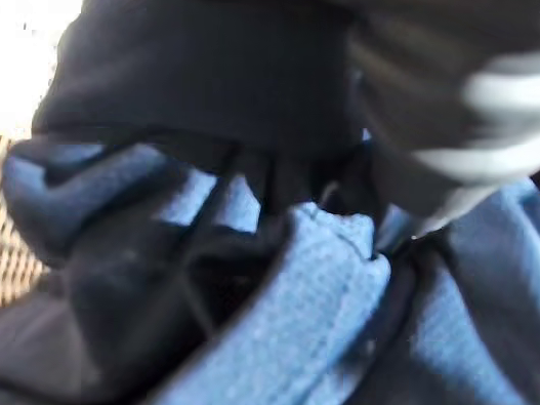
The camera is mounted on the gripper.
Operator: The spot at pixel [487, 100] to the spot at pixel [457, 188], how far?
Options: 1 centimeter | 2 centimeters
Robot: 2 centimeters
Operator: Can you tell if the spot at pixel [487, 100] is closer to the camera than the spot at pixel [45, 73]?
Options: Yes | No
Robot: Yes
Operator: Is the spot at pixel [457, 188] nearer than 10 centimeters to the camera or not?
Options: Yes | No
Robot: Yes
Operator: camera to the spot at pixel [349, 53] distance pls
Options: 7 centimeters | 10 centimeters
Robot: 7 centimeters
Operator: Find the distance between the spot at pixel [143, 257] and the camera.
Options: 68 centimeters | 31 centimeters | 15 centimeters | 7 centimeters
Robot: 7 centimeters
